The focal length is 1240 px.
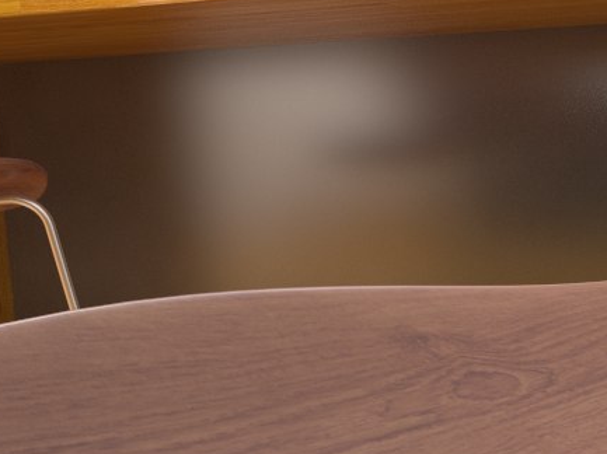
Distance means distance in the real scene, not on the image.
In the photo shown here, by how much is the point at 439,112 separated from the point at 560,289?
1.75 meters

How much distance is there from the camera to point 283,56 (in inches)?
83.2

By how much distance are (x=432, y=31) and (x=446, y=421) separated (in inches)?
68.5

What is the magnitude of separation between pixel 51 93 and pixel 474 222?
843 mm

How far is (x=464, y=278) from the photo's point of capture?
6.55 ft

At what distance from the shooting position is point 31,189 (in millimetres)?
1544

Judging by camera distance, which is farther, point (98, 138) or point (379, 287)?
point (98, 138)

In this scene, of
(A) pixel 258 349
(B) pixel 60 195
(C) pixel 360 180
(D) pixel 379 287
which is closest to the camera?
(A) pixel 258 349

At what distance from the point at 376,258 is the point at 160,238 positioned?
16.7 inches

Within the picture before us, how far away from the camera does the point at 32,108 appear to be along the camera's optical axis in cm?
237

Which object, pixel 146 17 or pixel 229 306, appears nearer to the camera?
pixel 229 306

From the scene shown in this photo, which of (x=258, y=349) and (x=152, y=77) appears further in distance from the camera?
(x=152, y=77)

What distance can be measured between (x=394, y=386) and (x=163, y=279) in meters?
2.08

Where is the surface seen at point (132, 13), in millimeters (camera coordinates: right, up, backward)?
(-188, 238, -1445)

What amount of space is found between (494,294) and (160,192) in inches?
79.8

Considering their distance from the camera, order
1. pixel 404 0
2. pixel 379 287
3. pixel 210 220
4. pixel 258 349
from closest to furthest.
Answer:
pixel 258 349, pixel 379 287, pixel 404 0, pixel 210 220

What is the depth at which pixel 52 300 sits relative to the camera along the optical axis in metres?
2.39

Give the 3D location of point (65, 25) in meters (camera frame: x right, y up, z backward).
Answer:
(-0.29, 0.24, -1.59)

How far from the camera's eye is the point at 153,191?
7.42 feet

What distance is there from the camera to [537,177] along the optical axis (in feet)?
6.31

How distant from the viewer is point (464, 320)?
0.78 feet

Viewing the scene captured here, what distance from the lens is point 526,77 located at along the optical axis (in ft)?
6.29

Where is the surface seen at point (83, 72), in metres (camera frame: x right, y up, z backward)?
(-0.39, 0.27, -2.31)
